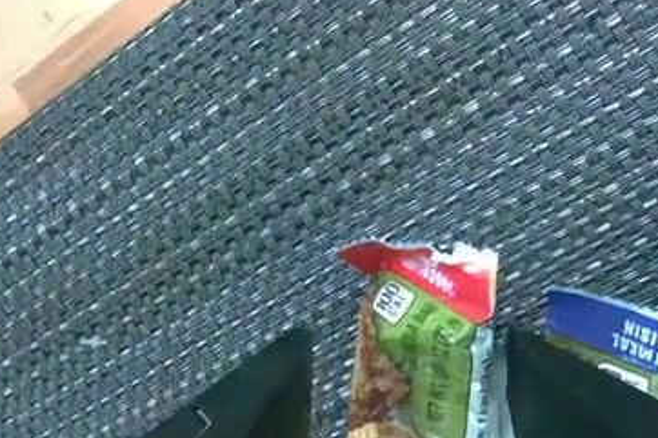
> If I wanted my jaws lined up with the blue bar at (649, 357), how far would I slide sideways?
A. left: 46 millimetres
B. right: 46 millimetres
B
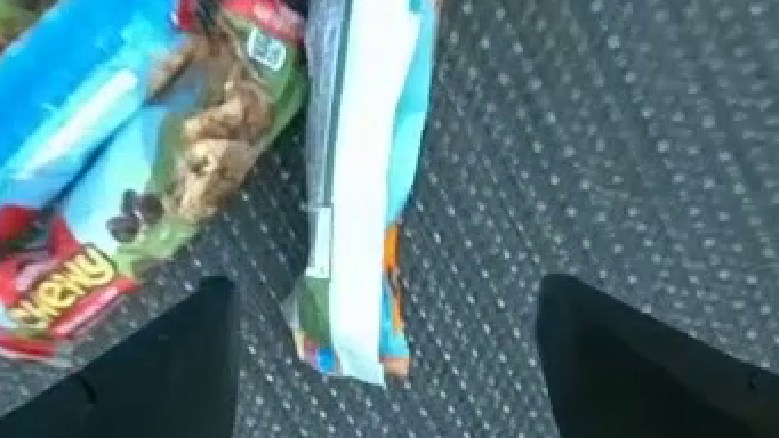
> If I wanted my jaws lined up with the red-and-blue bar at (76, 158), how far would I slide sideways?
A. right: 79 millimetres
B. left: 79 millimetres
B
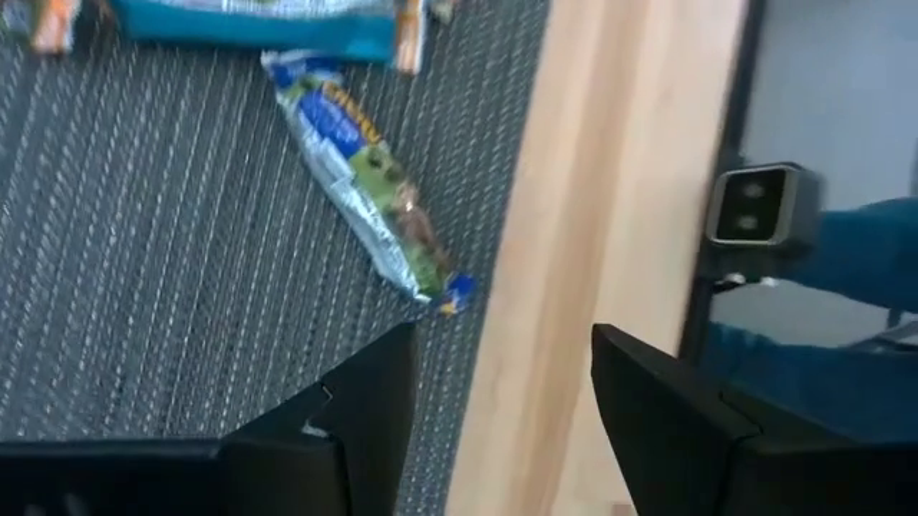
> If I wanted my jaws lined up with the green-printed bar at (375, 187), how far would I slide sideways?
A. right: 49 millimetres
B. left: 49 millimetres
B
